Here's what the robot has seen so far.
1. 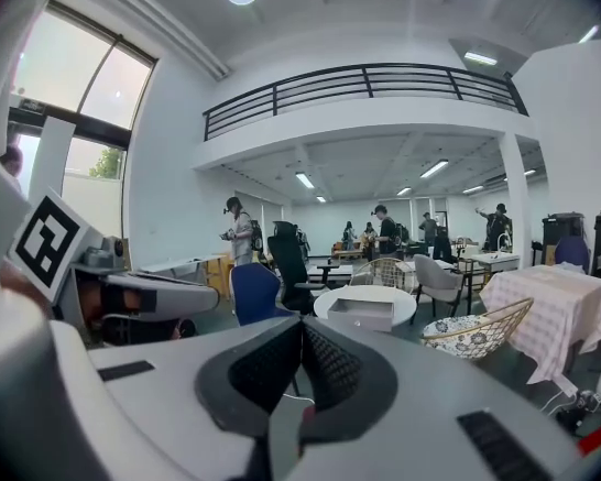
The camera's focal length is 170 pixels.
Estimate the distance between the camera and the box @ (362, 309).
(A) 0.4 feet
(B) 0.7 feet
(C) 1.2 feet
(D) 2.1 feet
(D) 2.1 feet
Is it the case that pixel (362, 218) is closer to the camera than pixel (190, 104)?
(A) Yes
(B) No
(B) No
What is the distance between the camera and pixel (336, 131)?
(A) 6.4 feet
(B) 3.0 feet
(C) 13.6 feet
(A) 6.4 feet
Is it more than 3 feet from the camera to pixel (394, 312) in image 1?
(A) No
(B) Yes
(A) No
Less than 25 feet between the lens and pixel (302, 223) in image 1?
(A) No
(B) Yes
(B) Yes
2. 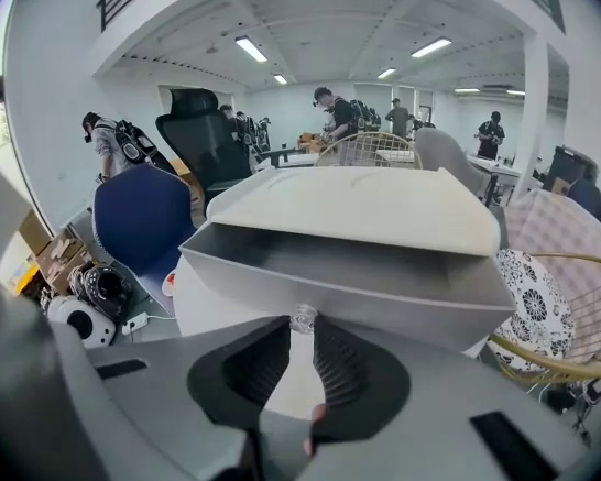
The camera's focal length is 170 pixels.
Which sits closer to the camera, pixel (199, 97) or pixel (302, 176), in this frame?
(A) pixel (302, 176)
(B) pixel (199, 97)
(A) pixel (302, 176)
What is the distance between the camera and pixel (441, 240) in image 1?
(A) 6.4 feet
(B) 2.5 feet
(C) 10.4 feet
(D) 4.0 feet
(C) 10.4 feet
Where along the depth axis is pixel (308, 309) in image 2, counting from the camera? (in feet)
0.3 feet
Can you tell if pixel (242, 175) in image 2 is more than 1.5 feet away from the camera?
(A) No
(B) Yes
(B) Yes
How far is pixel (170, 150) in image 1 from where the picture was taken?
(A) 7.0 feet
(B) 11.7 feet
(A) 7.0 feet
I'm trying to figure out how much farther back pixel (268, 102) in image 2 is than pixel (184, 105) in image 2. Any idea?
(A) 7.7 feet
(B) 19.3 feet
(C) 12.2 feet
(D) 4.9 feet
(C) 12.2 feet
